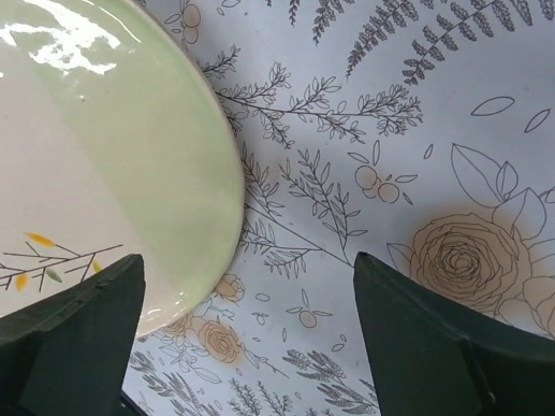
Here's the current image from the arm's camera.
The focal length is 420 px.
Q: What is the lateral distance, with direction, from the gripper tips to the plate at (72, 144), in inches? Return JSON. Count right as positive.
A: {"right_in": -3.1}
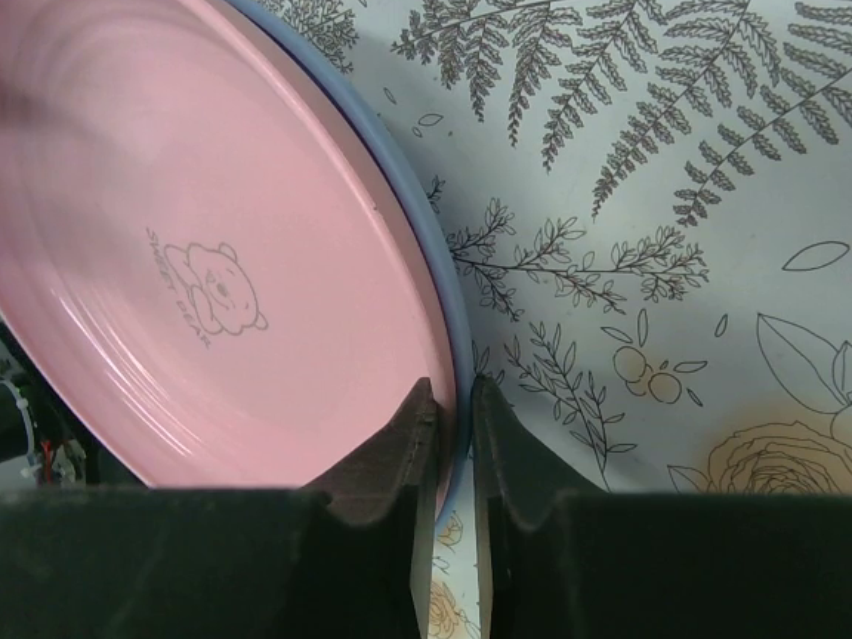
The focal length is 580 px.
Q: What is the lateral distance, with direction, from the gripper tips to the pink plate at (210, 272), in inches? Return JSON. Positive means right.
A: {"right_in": -3.1}
